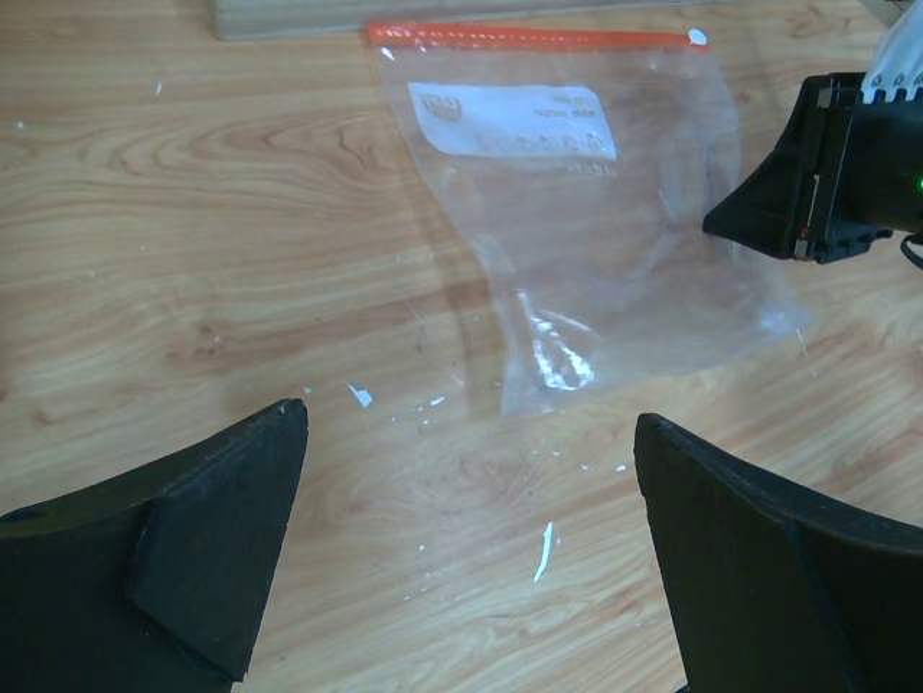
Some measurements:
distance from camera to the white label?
371 millimeters from the camera.
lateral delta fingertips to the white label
About 41 millimeters right, I think.
